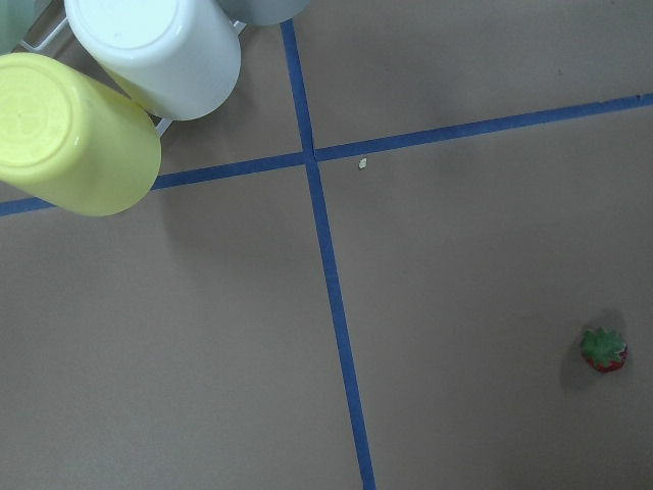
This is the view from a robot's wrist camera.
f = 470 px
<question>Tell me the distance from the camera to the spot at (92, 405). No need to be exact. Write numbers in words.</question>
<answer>Thirty-five centimetres.</answer>
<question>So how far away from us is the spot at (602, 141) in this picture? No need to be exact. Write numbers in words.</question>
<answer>Thirty-seven centimetres.</answer>
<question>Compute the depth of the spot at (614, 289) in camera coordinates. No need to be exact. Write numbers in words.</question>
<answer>Thirty-seven centimetres.</answer>
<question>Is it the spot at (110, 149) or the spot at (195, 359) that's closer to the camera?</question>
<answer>The spot at (110, 149).</answer>
